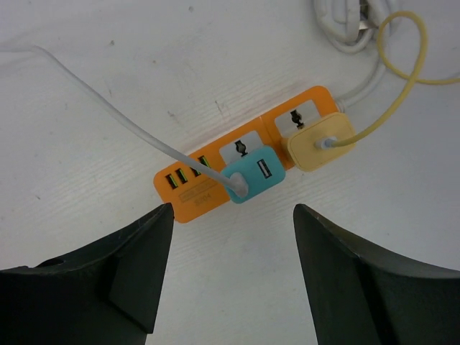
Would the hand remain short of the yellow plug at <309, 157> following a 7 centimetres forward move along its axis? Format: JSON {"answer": false}
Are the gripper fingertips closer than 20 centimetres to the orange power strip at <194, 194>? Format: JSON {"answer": true}
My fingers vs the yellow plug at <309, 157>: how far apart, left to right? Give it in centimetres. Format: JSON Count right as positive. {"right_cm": 4.8}
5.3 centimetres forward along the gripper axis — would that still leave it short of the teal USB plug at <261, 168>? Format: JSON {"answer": false}
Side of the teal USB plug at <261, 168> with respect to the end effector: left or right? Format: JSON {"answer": "right"}
